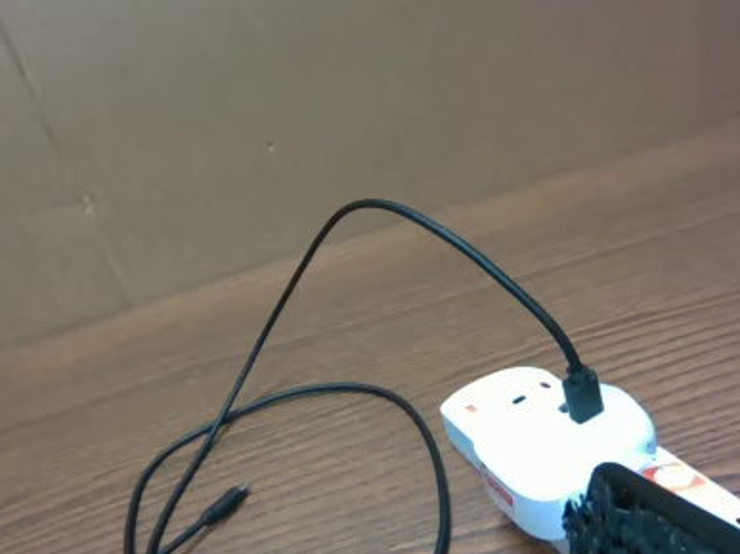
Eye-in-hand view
[request] Would a 32cm advance along the gripper axis leave the fingertips short of the level of the white adapter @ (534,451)? Reply YES or NO.
[reply] NO
[request] Gripper stays still; the white adapter moves. Left or right in the image to align?
[reply] Left
